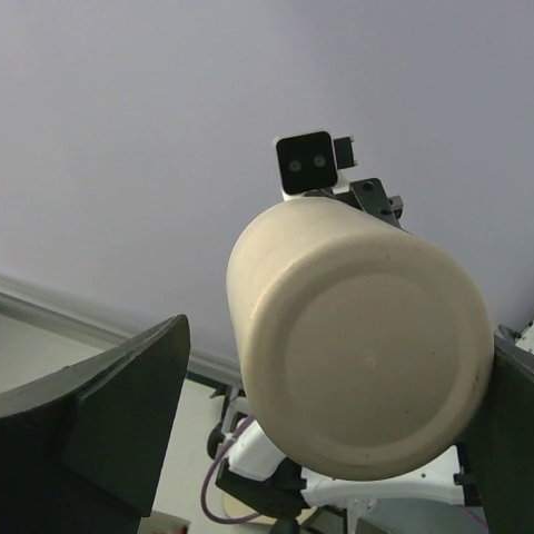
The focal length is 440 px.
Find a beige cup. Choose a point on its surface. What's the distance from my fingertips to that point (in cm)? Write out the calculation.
Where the fingertips would meet: at (315, 326), depth ~ 14.9 cm
Beige cup: at (363, 328), depth ~ 9.9 cm
Ahead = object depth - fingertip depth = 9.9 - 14.9 = -5.0 cm
Right of the fingertips ~ 1.1 cm
Down from the fingertips ~ -0.6 cm
Total distance = sqrt(ahead**2 + right**2 + down**2) = sqrt((-5.0)**2 + 1.1**2 + (-0.6)**2) = 5.2 cm
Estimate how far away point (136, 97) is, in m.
0.584
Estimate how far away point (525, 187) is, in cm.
64.3
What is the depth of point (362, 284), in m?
0.097
